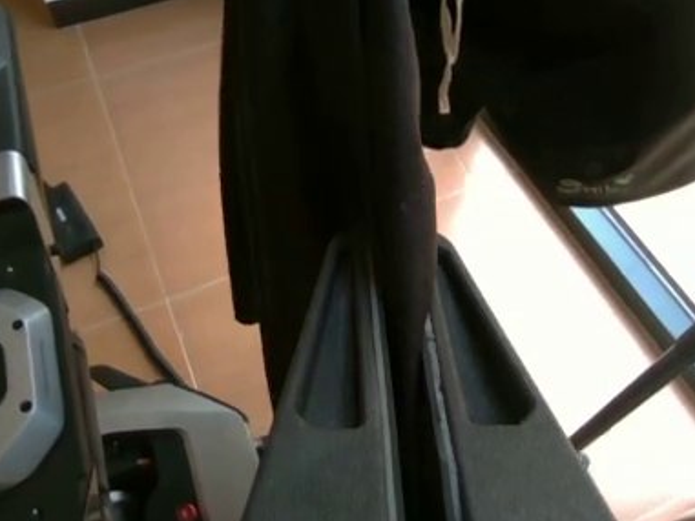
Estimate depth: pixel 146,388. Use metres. 0.97 m
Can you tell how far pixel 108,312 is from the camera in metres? 1.31 m
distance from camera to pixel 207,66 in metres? 1.71 m
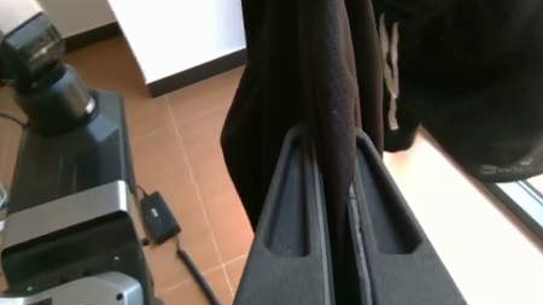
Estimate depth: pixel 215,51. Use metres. 2.04 m
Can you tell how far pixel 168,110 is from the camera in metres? 1.95 m
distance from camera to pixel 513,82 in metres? 0.50 m
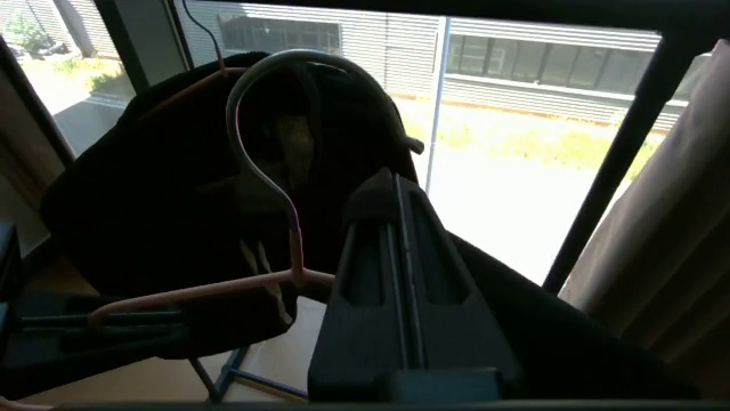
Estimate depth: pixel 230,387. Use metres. 1.25 m
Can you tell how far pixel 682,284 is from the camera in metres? 0.74 m
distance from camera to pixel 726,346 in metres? 0.79 m
